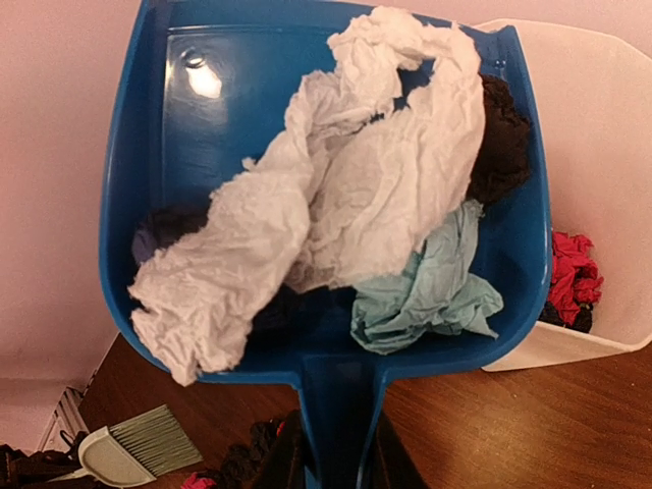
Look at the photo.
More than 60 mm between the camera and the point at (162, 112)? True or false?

True

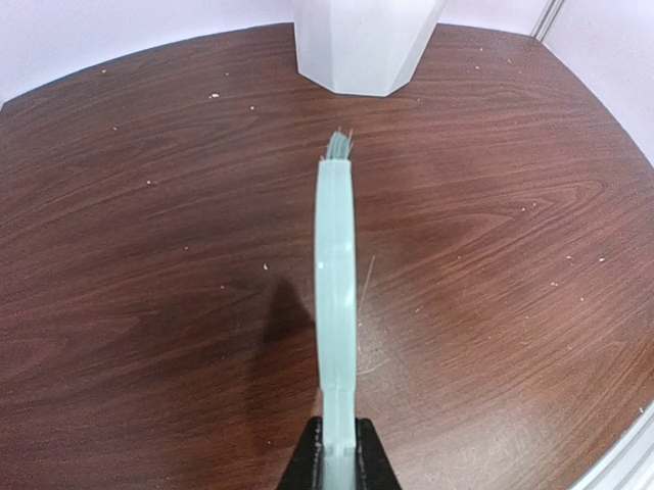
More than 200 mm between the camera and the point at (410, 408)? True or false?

True

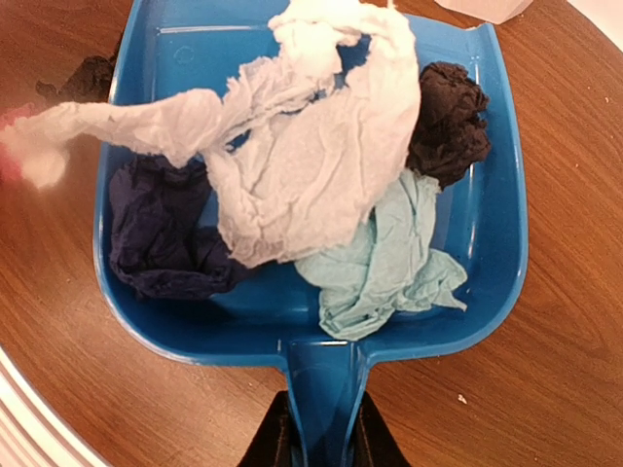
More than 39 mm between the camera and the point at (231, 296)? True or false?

True

